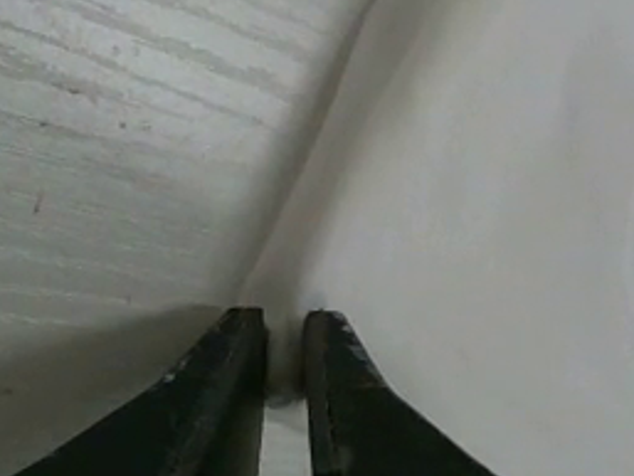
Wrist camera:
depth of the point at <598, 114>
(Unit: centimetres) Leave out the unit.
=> 20.0
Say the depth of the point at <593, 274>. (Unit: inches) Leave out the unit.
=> 8.1
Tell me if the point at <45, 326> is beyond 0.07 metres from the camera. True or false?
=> True
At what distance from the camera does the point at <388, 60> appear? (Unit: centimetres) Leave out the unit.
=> 16.6
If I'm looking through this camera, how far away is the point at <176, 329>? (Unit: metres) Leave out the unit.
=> 0.148
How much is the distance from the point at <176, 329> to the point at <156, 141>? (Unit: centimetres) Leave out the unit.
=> 2.9
